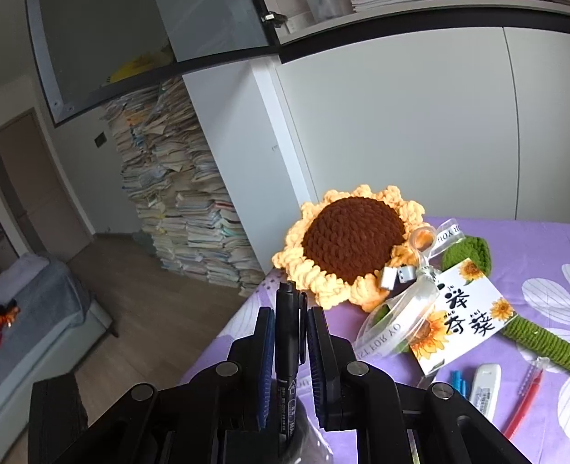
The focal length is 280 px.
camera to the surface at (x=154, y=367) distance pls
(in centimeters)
99.6
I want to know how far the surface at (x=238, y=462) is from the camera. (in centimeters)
11.3
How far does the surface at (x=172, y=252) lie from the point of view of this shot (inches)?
58.8
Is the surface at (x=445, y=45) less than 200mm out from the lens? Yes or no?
No.
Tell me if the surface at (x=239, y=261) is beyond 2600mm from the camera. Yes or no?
No.
